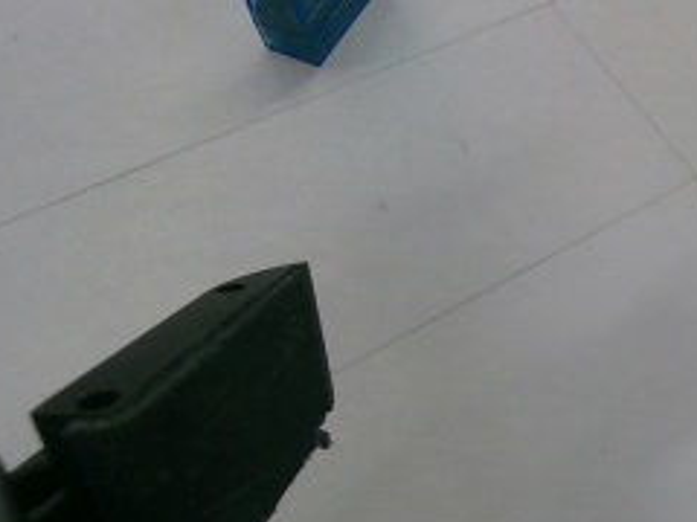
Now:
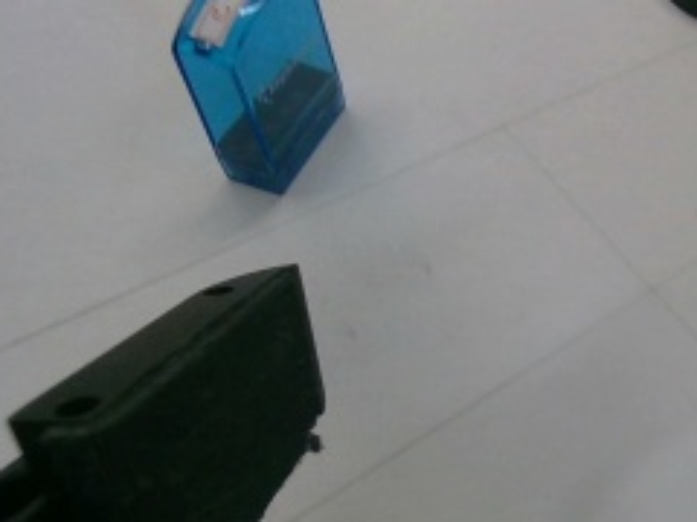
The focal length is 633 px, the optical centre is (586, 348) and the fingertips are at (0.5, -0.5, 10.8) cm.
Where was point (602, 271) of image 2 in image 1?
[644, 155]
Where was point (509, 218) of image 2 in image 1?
[550, 98]
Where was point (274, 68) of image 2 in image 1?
out of view
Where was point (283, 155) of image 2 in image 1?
[321, 23]
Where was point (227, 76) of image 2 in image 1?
out of view
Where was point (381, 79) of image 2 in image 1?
out of view
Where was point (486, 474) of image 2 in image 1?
[512, 351]
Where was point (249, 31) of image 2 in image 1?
out of view
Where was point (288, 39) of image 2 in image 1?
out of view
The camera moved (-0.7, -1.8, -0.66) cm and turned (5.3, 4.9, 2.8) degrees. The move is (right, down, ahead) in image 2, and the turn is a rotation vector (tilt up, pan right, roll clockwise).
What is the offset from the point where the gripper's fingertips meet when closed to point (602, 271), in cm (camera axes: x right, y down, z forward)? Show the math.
Same point in image 1: (644, 155)
Lens distortion: small
Corrected for the turn = (644, 155) rotated by (-5.3, -4.9, -2.8) degrees = (581, 217)
Parallax in y = 217 - 271 = -54 px
Pixels from centre = 217 - 348 = -131 px
Depth = (focal length * move down - pixels from centre * move ahead) / parallax = (633 * (-1.8) - (-131) * (-0.66)) / (-54) = (-1139.4 - 86.46) / (-54) = -1225.86 / (-54) = 22.7 cm
Right of the camera = (x - centre x) * depth / focal length = (602 - 586) * 22.7 / 633 = 0.6 cm
Down from the camera = (y - centre y) * depth / focal length = (271 - 348) * 22.7 / 633 = -2.8 cm
Offset = (right, down, depth) - fingertips = (0.6, -2.8, 22.7) - (0.5, -0.5, 10.8) = (0.1, -2.3, 11.9) cm
Between the fingers? no
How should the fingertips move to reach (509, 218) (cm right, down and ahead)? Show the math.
Same point in image 1: (550, 98)
Lens distortion: small
Corrected for the turn = (550, 98) rotated by (-5.3, -4.9, -2.8) degrees = (487, 165)
Parallax in y = 165 - 218 = -53 px
Pixels from centre = 165 - 348 = -183 px
Depth = (focal length * move down - pixels from centre * move ahead) / parallax = (633 * (-1.8) - (-183) * (-0.66)) / (-53) = (-1139.4 - 120.78) / (-53) = -1260.18 / (-53) = 23.8 cm
Right of the camera = (x - centre x) * depth / focal length = (509 - 586) * 23.8 / 633 = -2.9 cm
Down from the camera = (y - centre y) * depth / focal length = (218 - 348) * 23.8 / 633 = -4.9 cm
Offset = (right, down, depth) - fingertips = (-2.9, -4.9, 23.8) - (0.5, -0.5, 10.8) = (-3.4, -4.4, 13.0) cm
Between the fingers? no
